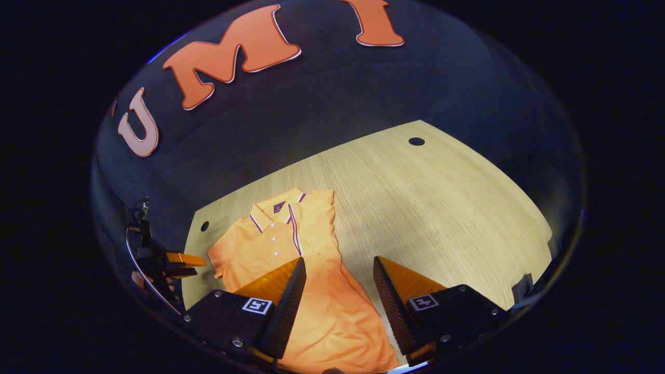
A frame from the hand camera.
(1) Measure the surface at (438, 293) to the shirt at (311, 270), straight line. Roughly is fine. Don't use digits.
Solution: two hundred fifty-two millimetres
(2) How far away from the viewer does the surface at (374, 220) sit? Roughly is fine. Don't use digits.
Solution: three hundred twenty millimetres
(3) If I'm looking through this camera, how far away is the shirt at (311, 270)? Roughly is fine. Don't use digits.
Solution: two hundred seventy-two millimetres
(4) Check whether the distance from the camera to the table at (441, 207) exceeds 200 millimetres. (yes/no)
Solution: yes
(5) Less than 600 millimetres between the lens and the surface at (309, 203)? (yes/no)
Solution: yes
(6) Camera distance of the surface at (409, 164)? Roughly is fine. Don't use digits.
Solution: three hundred ninety-seven millimetres
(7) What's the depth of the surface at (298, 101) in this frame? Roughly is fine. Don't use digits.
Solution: three hundred seventy-seven millimetres
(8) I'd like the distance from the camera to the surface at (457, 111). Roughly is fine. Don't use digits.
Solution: four hundred ninety-six millimetres
